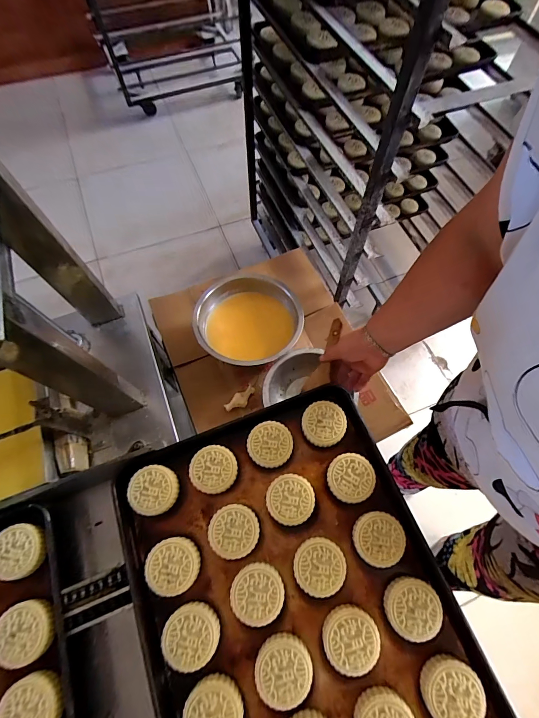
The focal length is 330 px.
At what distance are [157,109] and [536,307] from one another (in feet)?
7.879

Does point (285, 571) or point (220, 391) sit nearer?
point (285, 571)

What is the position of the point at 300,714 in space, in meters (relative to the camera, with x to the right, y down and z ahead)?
(0.039, 0.440, 0.385)

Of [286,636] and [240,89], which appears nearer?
[286,636]

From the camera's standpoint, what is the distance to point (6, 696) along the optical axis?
0.401 m

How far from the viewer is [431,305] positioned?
0.449 metres

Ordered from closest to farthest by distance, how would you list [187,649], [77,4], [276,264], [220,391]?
[187,649]
[220,391]
[276,264]
[77,4]

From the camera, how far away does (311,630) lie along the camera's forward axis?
1.407ft

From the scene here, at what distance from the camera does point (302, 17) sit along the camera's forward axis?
33.51 inches

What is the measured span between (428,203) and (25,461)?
57.64 inches

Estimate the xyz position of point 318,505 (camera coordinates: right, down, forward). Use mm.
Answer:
(77, 228, 499)

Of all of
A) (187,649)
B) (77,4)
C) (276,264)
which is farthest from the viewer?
(77,4)

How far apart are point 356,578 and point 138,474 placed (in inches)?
14.03

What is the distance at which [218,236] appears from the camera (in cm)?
164.9

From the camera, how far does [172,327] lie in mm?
786

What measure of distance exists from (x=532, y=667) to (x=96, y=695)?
3.925ft

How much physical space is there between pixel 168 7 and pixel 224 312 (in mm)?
2351

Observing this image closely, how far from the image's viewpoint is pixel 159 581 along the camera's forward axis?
0.440m

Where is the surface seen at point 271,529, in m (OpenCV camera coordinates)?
(0.003, 0.258, 0.484)

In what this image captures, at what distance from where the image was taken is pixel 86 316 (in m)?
0.672

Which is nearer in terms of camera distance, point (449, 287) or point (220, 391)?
point (449, 287)

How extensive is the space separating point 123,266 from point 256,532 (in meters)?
1.424

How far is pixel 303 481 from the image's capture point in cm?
48.9
